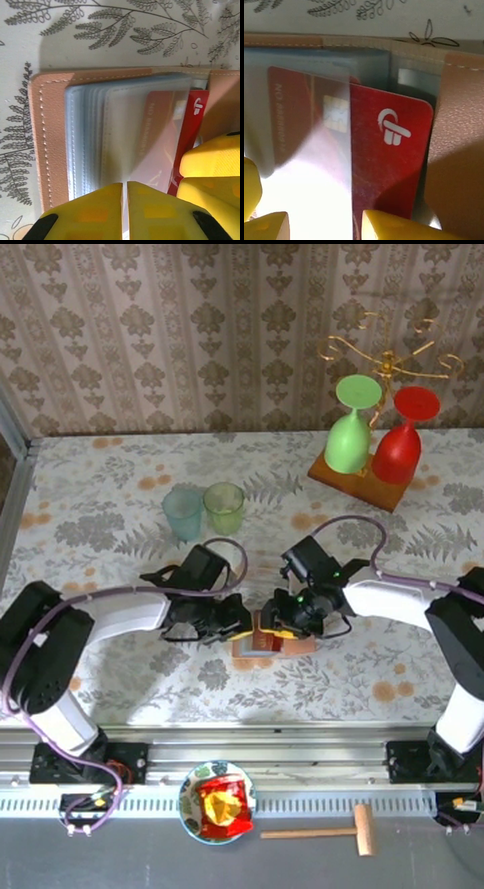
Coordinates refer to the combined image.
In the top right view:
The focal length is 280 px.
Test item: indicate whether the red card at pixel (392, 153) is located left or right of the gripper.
right

